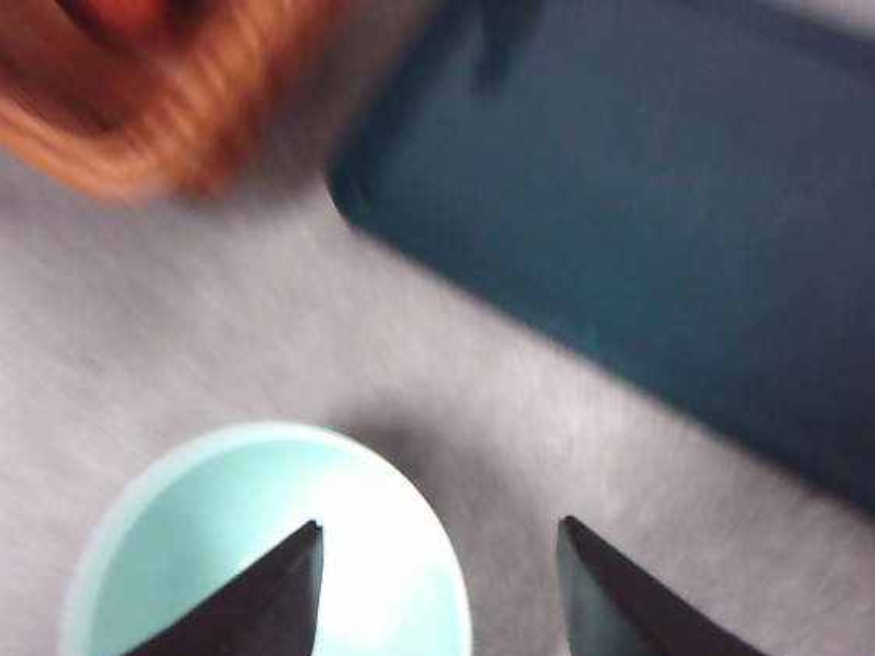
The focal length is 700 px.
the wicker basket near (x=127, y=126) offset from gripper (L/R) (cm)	left by 14
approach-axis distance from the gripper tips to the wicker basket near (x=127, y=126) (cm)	23
